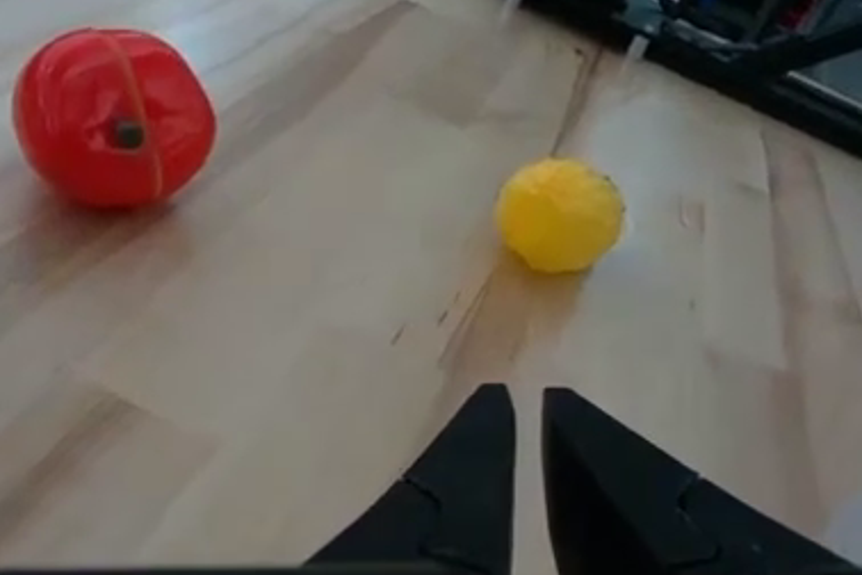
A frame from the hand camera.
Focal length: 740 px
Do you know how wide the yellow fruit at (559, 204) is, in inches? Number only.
2

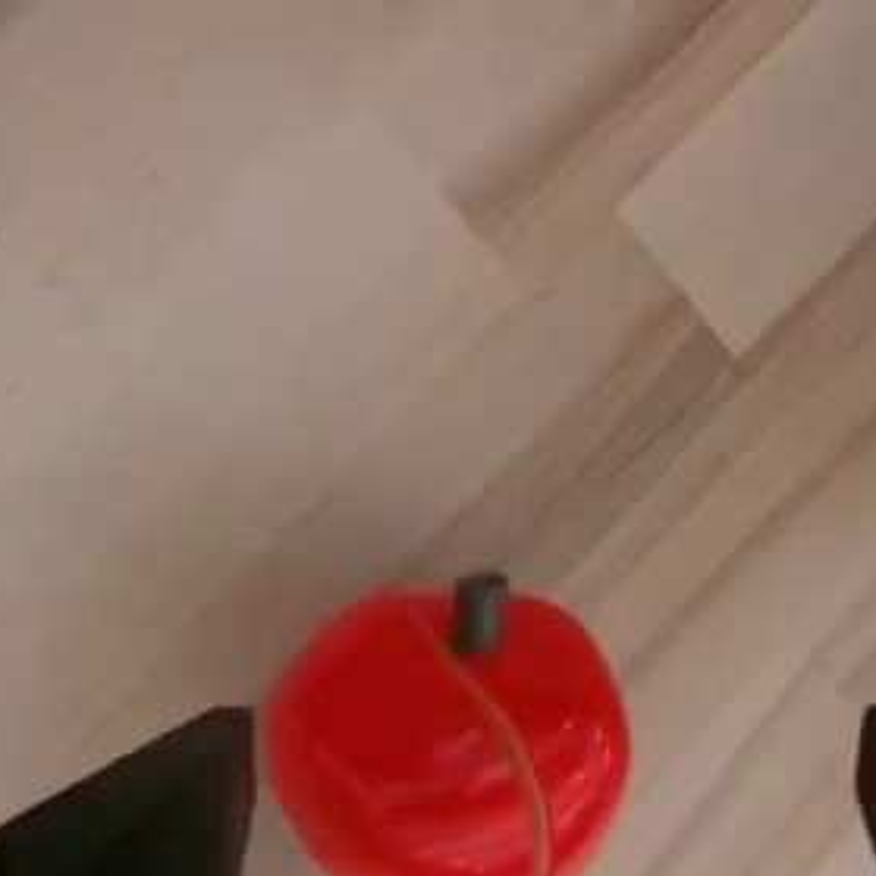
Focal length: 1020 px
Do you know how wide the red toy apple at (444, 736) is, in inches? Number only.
2

